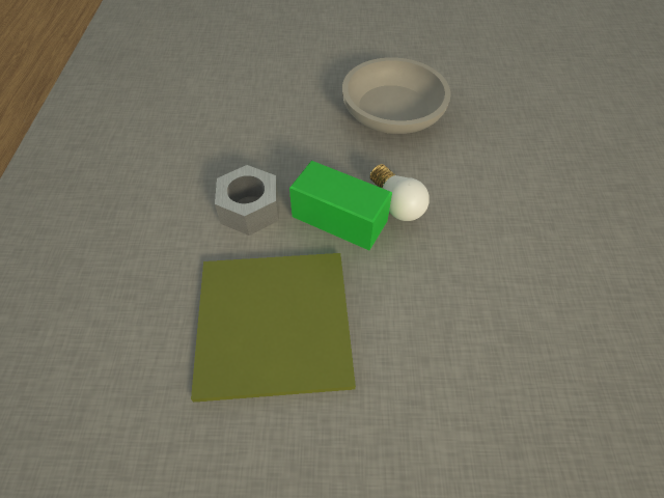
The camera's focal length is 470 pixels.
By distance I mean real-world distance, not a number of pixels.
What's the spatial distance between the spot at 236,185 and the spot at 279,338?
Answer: 0.111 m
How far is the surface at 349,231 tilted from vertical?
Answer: 0°
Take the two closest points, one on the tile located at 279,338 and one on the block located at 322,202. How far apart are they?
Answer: 0.013 m
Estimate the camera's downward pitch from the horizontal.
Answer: 55°
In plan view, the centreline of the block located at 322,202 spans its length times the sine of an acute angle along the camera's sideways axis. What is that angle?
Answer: 62°
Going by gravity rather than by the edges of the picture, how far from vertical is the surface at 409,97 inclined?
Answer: 90°
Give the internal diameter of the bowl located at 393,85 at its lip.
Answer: 0.075 m
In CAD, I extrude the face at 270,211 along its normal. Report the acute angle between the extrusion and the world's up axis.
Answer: 89°
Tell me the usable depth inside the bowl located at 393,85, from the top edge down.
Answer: 0.017 m
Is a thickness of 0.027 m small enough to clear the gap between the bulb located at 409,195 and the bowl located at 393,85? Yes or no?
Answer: Yes
